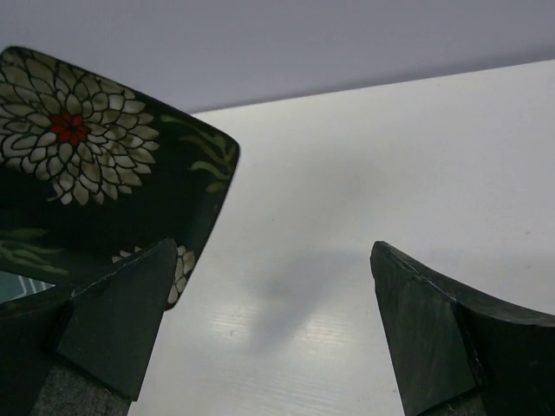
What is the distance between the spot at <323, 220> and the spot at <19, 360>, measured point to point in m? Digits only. 0.433
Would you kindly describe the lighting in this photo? The lighting is rather dim and soft, with faint shadows on the white surface.
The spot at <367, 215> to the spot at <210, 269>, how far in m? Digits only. 0.246
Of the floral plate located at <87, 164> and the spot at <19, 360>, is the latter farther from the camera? no
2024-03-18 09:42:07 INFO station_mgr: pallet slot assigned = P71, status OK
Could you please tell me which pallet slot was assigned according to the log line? P71
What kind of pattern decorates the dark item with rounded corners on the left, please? Large pale flowers with leaves
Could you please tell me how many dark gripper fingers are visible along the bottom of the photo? Two
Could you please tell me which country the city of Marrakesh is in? Marrakesh is in Morocco.
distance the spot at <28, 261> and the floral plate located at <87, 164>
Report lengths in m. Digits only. 0.106
